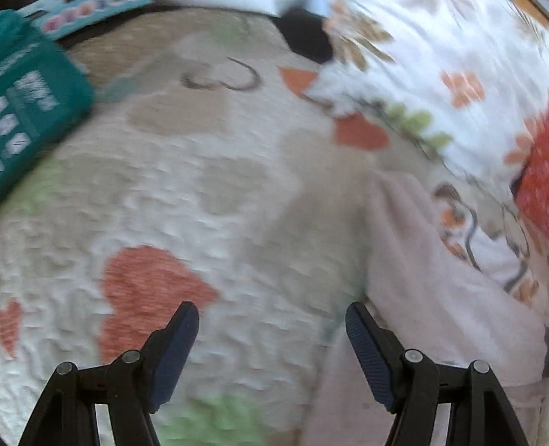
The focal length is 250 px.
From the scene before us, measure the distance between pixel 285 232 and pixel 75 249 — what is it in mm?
174

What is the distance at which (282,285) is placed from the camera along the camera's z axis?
0.185 m

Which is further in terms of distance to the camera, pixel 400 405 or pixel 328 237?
pixel 328 237

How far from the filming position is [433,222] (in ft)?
0.781

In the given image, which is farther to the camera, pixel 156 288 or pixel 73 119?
pixel 73 119

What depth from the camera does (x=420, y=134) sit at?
12.40 inches

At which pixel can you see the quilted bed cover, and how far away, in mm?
(194, 193), 206 mm

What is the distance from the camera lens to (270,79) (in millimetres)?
327

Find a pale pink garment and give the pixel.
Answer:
[431, 292]

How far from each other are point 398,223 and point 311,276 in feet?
0.347

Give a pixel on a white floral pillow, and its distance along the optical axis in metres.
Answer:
[439, 54], 0.254 metres

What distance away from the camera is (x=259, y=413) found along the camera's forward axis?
0.127 m

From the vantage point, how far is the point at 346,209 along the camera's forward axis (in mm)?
242

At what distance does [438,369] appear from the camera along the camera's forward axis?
5.8 centimetres

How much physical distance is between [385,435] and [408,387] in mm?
145

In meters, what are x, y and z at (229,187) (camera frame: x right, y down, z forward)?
(-0.039, -0.032, 0.218)

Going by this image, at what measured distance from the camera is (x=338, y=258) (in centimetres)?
21.1

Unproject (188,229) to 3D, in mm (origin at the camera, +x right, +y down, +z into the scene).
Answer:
(-67, 4, 189)

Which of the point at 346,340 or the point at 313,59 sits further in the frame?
the point at 313,59

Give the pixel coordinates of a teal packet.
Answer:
[10,112]

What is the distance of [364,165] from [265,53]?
0.293 meters
